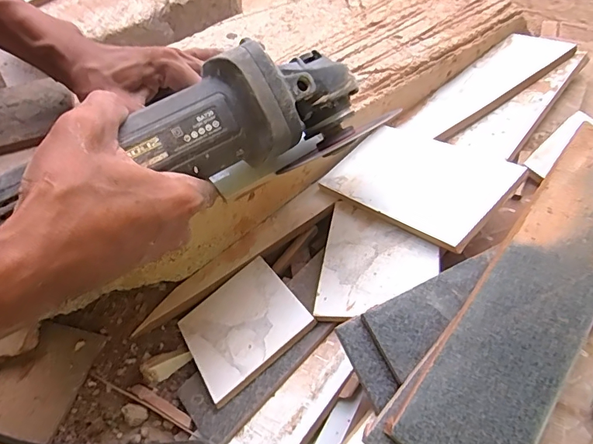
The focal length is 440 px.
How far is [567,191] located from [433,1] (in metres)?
0.27

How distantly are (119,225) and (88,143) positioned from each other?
44 mm

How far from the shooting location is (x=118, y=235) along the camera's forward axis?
0.742 feet

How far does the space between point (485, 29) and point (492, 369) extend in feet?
1.14

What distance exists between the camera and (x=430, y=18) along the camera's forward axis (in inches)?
18.06

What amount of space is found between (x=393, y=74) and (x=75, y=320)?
1.187 ft

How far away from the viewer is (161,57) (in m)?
0.34

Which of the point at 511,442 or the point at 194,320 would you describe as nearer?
the point at 511,442

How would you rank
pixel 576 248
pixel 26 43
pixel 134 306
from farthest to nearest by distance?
pixel 134 306, pixel 26 43, pixel 576 248

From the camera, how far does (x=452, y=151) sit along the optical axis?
1.237 feet

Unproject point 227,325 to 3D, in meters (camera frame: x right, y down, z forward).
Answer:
(-0.055, 0.083, 0.356)

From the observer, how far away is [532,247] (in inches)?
11.67

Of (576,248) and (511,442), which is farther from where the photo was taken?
(576,248)

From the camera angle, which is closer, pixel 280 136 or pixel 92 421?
pixel 280 136

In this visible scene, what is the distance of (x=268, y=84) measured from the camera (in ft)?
0.90

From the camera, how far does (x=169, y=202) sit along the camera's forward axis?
24.4 centimetres

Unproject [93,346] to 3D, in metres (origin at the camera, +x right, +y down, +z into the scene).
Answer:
(-0.171, 0.105, 0.373)

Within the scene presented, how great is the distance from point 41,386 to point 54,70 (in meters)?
0.25

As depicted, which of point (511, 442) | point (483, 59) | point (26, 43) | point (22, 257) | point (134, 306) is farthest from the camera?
point (483, 59)

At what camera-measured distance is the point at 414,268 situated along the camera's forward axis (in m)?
0.33

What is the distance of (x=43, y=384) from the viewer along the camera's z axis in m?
0.35

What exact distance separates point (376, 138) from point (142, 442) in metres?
0.32

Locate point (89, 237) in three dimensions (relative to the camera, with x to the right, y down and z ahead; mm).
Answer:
(-101, 8, 217)
